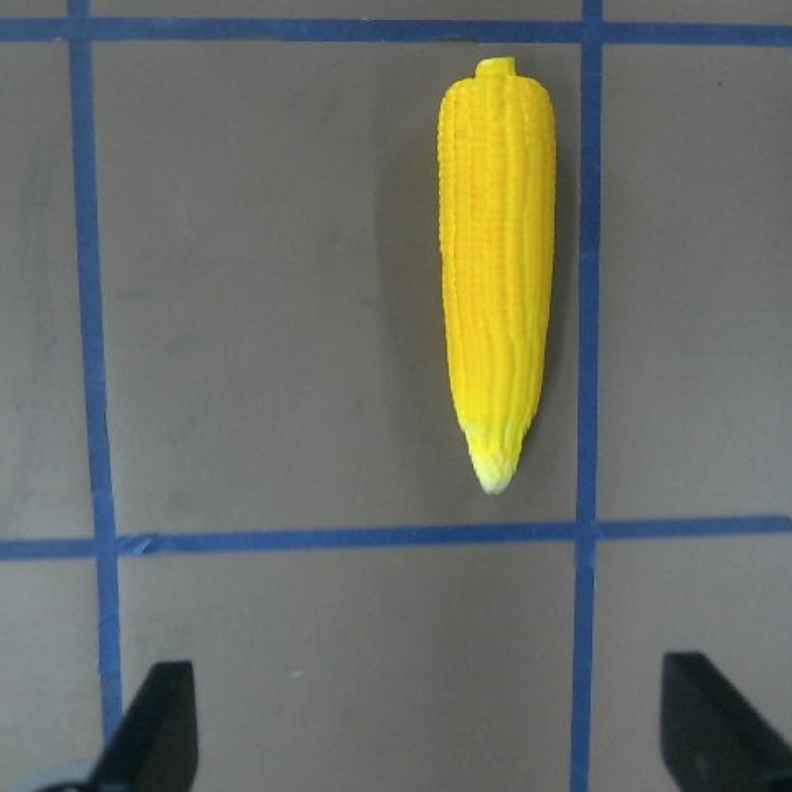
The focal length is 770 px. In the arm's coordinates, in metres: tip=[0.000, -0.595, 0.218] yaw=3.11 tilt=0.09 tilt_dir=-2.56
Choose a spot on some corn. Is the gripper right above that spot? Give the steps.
Corn: at (497, 114)
Where the gripper would land: (363, 494)
Error right in the picture ≈ 0.056 m
Error up in the picture ≈ 0.166 m
Picture right, in the arm's axes = (cos(yaw), sin(yaw)) = (cos(3.11), sin(3.11)) = (-1.000, 0.032)
Picture up, in the arm's axes = (-sin(yaw), cos(yaw)) = (-0.032, -1.000)
Move = error right × picture right + error up × picture up = 0.056 × (-1.000, 0.032) + 0.166 × (-0.032, -1.000) = (-0.061, -0.164) m
Target = tip + move = (0.000, -0.595) + (-0.061, -0.164) = (-0.061, -0.759) m
Length of the move = √((-0.061)² + (-0.164)²) = 0.175 m
Lined up (within 0.02 m)? 0.175 ≥ 0.02, so no
